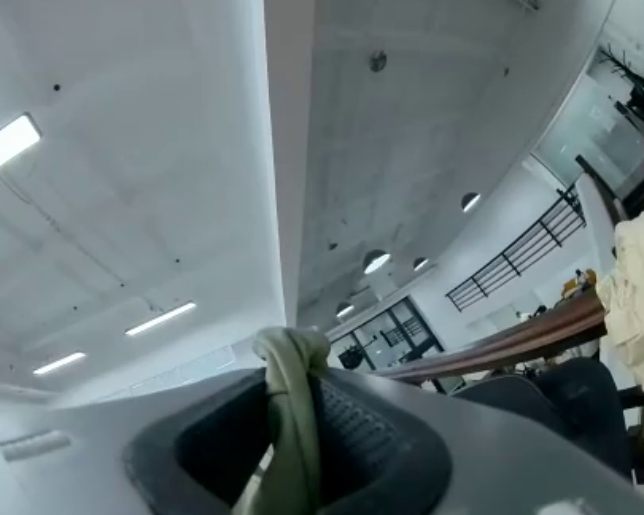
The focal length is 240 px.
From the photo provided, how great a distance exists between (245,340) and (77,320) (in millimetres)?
3245

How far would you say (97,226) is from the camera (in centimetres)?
217.9

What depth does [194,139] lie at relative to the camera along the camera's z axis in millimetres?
2148

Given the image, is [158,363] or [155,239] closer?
[155,239]

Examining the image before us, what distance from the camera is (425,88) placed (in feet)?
9.107

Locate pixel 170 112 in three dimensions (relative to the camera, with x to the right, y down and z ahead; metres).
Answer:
(-1.405, -1.391, 1.782)

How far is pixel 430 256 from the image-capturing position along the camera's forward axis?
7.104m

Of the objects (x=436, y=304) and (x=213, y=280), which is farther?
(x=436, y=304)

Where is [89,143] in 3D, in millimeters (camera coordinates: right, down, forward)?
(-2138, -1066, 1495)

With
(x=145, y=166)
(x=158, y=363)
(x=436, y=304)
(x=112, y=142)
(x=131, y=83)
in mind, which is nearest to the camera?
(x=131, y=83)

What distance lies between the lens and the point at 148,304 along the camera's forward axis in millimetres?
3785

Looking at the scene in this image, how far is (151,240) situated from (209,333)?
6.894ft

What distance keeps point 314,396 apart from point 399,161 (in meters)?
4.218

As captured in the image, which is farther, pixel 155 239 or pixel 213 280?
pixel 213 280

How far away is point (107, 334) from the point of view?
347.8 centimetres

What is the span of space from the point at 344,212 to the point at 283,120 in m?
3.151

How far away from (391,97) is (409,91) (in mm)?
300

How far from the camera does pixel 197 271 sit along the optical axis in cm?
393.6

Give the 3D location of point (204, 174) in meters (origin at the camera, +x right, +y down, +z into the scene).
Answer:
(-1.399, -1.008, 2.565)

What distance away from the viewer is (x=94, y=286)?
9.095 ft

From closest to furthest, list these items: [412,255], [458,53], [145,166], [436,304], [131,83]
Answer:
[131,83] → [145,166] → [458,53] → [412,255] → [436,304]

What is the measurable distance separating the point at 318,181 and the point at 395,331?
5.642 meters

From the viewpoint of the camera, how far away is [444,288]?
7.561m
